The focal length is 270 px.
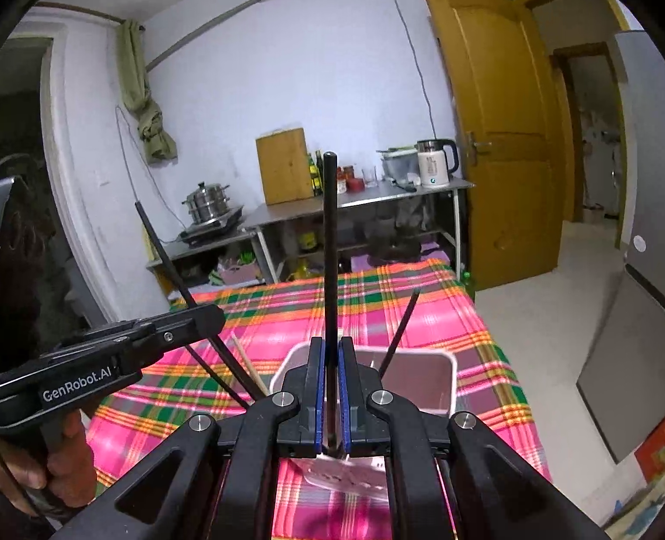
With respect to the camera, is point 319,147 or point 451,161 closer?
point 451,161

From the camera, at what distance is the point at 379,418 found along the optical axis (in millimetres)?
71

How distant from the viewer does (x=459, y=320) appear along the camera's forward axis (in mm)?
407

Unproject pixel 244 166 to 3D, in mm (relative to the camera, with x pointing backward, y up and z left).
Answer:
(-1560, 664, 554)

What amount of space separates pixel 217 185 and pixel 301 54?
3.180ft

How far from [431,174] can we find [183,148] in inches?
60.66

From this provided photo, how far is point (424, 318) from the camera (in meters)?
0.440

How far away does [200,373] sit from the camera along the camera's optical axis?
42.4cm

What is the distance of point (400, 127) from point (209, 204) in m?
1.212

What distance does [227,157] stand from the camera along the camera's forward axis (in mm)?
1525

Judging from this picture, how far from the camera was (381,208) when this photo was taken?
1581 millimetres

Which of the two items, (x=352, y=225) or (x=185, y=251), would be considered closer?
(x=185, y=251)

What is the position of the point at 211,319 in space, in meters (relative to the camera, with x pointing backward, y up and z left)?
(-0.142, -0.028, 0.069)

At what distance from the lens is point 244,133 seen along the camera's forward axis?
1.467 m

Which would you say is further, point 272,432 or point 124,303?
point 124,303

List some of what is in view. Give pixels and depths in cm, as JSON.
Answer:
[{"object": "holder", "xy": [422, 378], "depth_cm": 21.4}]

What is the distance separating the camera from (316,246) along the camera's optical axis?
5.418ft

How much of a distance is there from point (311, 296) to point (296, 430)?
1.738 feet
